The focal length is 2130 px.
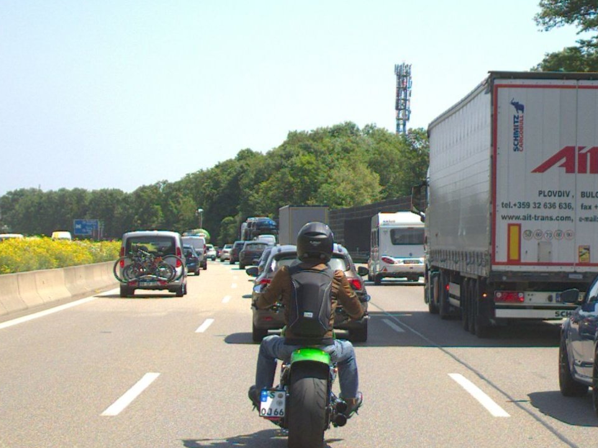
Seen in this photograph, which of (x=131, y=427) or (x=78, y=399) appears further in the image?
(x=78, y=399)

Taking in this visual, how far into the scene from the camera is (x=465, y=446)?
16.0m

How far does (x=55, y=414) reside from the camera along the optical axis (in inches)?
742

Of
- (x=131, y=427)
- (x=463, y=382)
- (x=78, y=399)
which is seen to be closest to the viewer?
(x=131, y=427)

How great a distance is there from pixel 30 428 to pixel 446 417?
3628 mm

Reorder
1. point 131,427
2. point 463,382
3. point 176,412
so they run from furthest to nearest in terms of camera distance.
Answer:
point 463,382 → point 176,412 → point 131,427

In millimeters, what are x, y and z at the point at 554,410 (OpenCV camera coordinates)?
(2329, 1691, 19331)

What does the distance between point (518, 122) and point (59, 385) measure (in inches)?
431

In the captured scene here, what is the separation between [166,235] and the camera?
58.1 m

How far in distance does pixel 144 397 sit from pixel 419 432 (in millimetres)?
4189

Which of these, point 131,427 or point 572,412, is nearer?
point 131,427

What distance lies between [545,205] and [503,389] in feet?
29.8

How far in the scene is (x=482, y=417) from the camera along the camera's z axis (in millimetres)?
18670

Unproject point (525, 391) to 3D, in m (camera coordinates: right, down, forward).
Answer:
(2.33, 1.71, 21.86)

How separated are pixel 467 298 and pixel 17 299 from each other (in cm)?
920

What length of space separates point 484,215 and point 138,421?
18547mm

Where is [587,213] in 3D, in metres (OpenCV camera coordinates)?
(4.21, -0.16, 30.89)

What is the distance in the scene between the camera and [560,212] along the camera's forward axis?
3087 centimetres

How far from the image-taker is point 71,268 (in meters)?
54.6

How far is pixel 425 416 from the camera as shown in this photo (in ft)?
61.7

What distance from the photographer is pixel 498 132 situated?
33287 mm

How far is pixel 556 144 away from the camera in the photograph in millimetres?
30868

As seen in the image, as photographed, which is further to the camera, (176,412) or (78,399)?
(78,399)
